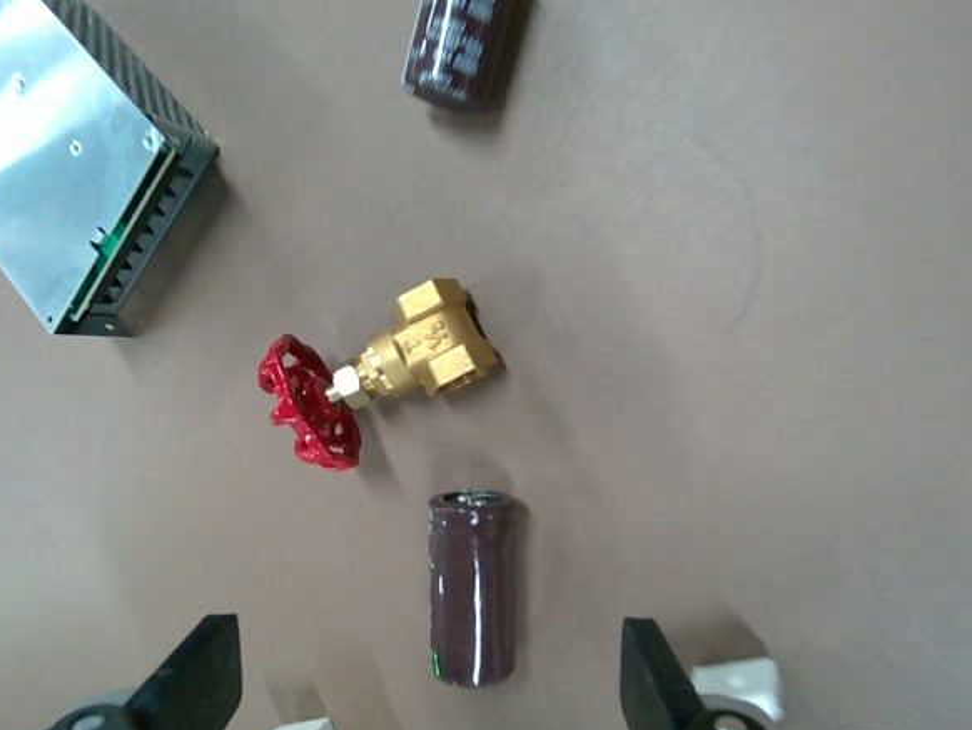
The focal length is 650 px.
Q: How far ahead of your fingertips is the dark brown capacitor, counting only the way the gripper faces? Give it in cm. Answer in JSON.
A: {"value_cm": 5.2}
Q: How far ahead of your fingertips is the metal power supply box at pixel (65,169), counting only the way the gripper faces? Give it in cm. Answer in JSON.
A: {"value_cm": 10.2}
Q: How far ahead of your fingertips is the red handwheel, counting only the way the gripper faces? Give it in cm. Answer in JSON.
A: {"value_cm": 5.9}
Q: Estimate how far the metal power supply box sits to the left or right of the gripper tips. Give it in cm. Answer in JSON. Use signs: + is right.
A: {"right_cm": -15.0}
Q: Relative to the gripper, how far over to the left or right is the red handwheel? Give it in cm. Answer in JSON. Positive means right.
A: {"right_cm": -3.9}
